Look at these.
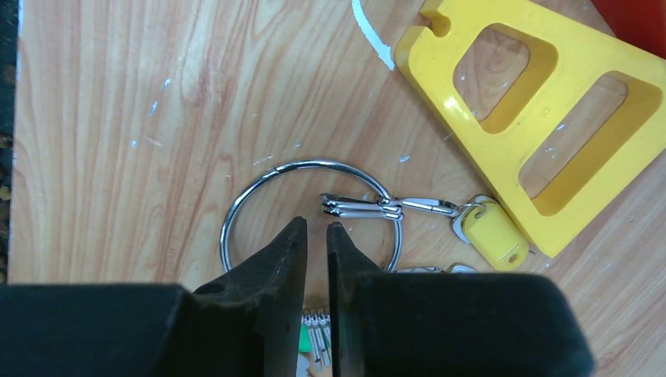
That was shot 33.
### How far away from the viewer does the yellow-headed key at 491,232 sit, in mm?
~168 mm.

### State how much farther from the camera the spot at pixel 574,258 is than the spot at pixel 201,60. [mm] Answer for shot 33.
~70 mm.

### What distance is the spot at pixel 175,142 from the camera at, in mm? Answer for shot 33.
~132 mm.

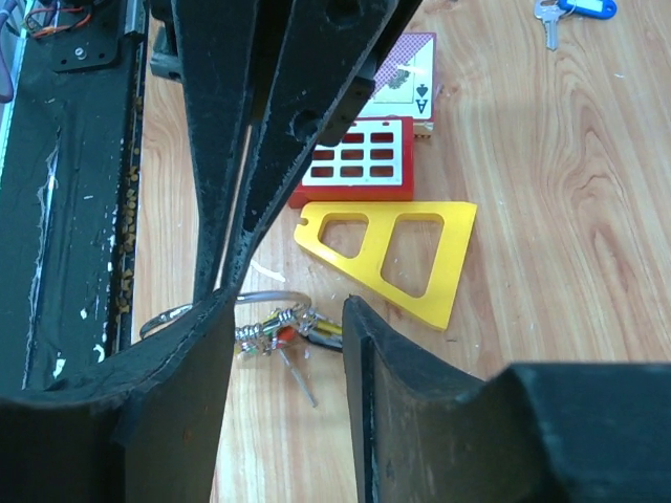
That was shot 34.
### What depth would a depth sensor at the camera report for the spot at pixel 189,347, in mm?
~97 mm.

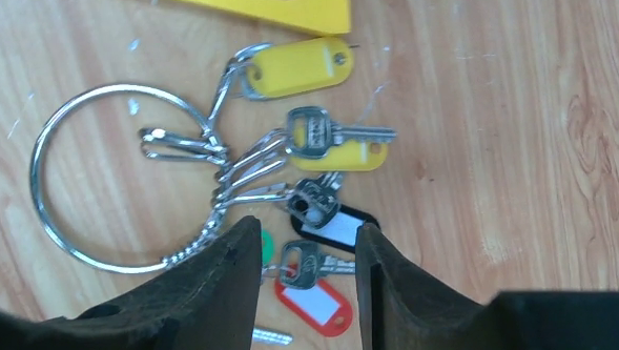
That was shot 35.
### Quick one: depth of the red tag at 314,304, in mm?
~232 mm.

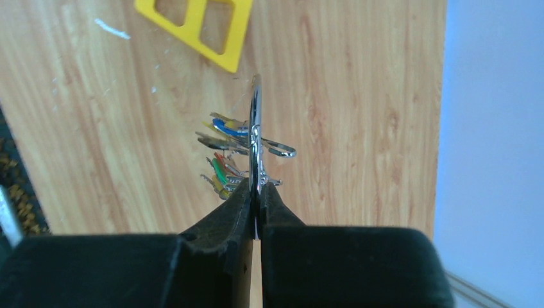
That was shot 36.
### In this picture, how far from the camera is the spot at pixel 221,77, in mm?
~354 mm.

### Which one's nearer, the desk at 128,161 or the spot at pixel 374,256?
The spot at pixel 374,256.

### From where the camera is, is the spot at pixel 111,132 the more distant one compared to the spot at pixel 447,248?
No.

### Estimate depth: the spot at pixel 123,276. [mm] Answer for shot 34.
~362 mm.

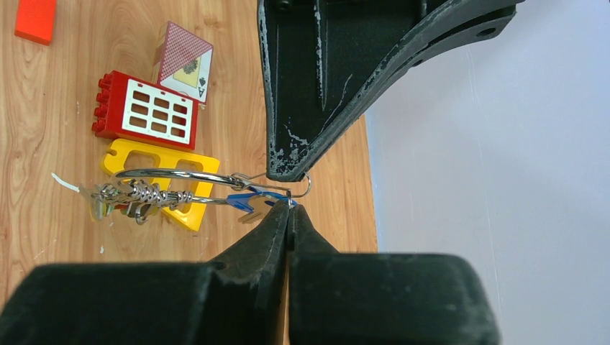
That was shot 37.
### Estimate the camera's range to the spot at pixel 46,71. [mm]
~292 mm.

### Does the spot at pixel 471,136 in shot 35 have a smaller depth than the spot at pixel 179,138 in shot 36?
Yes.

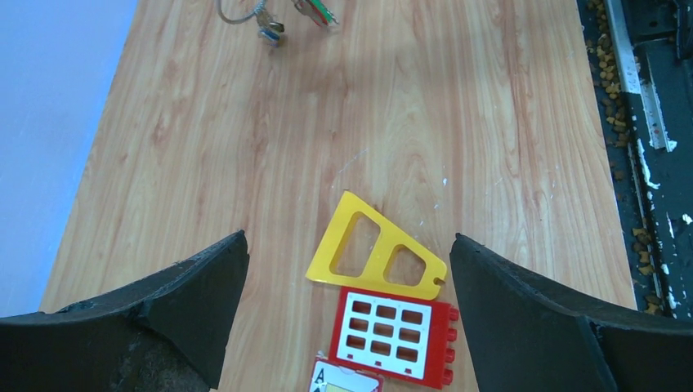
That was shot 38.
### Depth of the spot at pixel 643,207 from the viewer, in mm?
~285 mm.

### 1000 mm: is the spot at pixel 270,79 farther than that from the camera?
No.

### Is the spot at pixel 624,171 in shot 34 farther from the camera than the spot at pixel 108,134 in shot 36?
Yes.

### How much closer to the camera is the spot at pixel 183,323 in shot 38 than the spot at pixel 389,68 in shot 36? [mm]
405 mm.

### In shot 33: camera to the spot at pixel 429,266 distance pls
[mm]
~178 mm.

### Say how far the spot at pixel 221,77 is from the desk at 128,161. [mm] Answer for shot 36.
~152 mm.

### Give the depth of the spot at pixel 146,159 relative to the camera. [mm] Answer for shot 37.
~349 mm.

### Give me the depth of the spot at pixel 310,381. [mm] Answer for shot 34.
~321 mm.

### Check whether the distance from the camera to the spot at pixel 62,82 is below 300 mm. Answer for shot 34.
No.

